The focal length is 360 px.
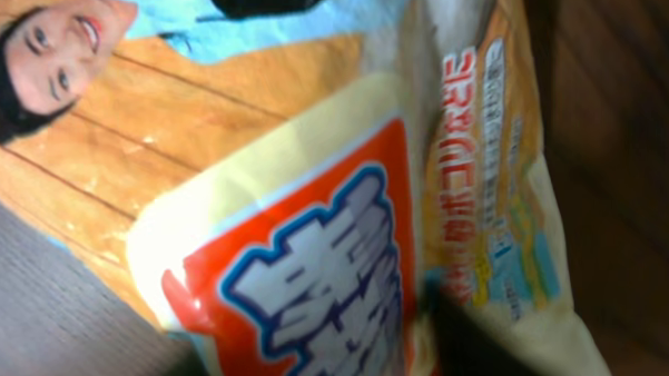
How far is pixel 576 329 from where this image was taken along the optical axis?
121 mm

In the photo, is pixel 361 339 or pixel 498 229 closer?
pixel 361 339

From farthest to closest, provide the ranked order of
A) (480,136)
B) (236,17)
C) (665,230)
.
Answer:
(665,230), (480,136), (236,17)

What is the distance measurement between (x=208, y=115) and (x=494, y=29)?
6.7cm

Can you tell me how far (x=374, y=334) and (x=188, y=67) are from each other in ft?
0.18

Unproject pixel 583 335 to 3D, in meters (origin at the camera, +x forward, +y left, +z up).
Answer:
(0.123, -0.085, -0.050)

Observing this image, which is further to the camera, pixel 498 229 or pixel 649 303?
pixel 649 303

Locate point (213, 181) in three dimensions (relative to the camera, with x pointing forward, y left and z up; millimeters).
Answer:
(44, 15, 1)

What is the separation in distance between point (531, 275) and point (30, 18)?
125 mm

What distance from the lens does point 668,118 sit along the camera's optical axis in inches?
3.90

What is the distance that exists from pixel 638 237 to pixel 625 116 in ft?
0.13

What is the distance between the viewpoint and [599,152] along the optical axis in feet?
0.34

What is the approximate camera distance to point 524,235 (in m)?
0.10

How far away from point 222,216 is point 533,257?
96 millimetres

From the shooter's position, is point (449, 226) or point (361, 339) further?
point (449, 226)

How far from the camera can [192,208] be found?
0.146ft

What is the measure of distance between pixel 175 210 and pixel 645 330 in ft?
0.52

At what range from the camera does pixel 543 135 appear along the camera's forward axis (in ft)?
0.34

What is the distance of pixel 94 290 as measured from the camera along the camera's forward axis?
139mm

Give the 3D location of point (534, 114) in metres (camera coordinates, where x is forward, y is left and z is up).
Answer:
(0.096, -0.054, 0.020)

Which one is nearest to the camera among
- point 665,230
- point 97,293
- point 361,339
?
point 361,339

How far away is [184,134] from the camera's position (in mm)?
45

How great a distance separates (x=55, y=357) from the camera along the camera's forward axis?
0.508 ft
